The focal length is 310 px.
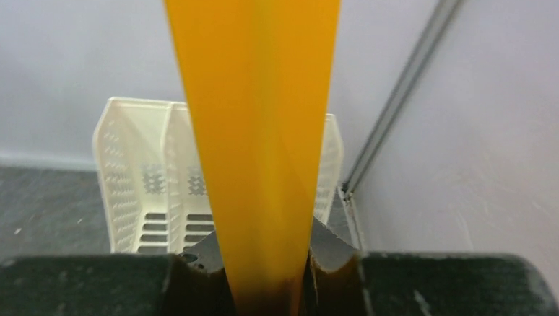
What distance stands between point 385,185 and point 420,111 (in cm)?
17.0

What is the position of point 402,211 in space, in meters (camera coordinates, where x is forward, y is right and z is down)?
(0.569, 0.225, 0.097)

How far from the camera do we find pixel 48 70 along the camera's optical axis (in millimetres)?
533

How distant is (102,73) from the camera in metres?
0.543

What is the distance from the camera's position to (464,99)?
17.37 inches

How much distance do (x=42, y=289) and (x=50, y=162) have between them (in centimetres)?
78.5

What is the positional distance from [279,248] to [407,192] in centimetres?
53.4

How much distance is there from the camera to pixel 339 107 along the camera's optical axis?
620 millimetres

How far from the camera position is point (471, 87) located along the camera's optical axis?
42.9 centimetres

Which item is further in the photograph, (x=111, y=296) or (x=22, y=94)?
(x=22, y=94)

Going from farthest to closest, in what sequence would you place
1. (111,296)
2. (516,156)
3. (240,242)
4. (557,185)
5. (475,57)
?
(475,57) > (516,156) > (557,185) > (240,242) > (111,296)

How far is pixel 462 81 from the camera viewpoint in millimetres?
446

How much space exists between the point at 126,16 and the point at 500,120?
21.24 inches

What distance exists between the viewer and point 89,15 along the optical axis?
47.4 cm

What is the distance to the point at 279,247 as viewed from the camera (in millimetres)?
75

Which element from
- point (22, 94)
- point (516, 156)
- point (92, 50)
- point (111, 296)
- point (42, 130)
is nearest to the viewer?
point (111, 296)

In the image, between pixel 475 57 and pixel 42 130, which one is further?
pixel 42 130

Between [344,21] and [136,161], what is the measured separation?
0.405 meters

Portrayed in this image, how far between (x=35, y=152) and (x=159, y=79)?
1.149 feet

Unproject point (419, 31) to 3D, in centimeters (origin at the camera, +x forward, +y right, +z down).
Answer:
(51.4, 22.9, -20.7)

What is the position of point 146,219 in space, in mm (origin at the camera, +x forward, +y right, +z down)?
(603, -259, 121)

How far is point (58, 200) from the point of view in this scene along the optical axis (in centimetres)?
60.4

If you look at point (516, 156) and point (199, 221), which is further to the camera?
point (199, 221)
